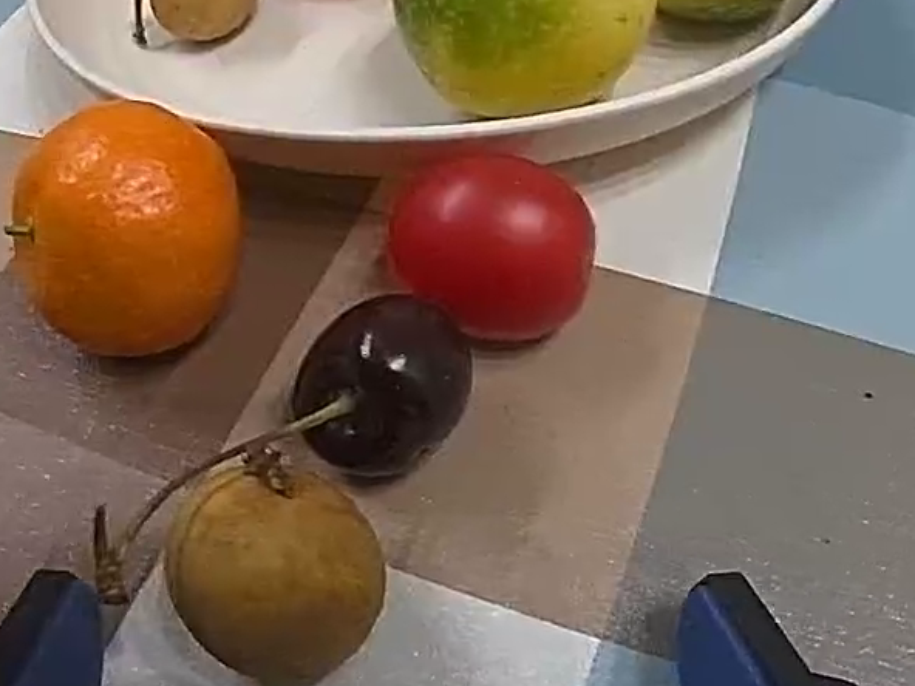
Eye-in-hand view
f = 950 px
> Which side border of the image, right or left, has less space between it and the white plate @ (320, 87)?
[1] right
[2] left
[2] left
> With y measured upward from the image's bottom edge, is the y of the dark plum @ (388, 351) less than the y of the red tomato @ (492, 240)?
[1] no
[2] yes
[2] yes
